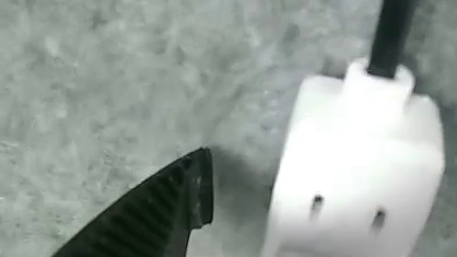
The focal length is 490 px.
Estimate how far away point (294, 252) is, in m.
0.105
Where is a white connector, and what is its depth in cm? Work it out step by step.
Pixel: (362, 159)
Opposite edges: (273, 190), (422, 228)
Span in pixels = √((422 − 273)² + (228 − 190)²) = 154 px
True span ≈ 3.0 cm
Distance from the camera = focal length × true span ÷ span in pixels = 490 × 3.0 ÷ 154 = 9.5 cm
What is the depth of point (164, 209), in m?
0.103
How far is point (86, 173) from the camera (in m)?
0.132
